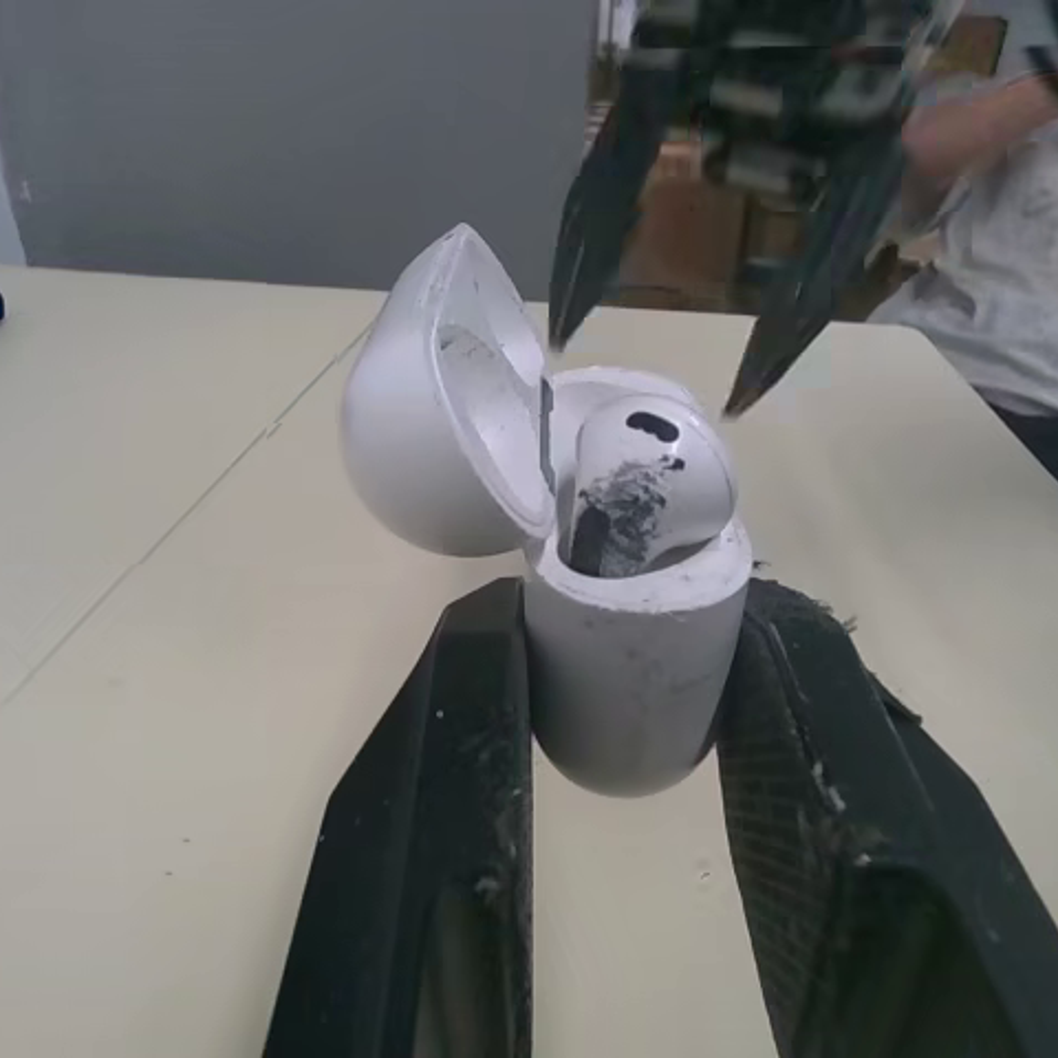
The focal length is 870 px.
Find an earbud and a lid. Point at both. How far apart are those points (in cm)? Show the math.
Earbud: at (653, 474), depth ≈ 7.2 cm
Lid: at (424, 369), depth ≈ 7.0 cm
Difference in the image plane ≈ 2.0 cm
Depth difference = 7.2 - 7.0 = 0.2 cm
Total distance = √(difference in the image plane² + depth difference²) = √(2.0² + 0.2²) = 2.0 cm
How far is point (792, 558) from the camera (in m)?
0.349
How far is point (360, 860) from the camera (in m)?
0.060
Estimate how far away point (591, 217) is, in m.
0.208
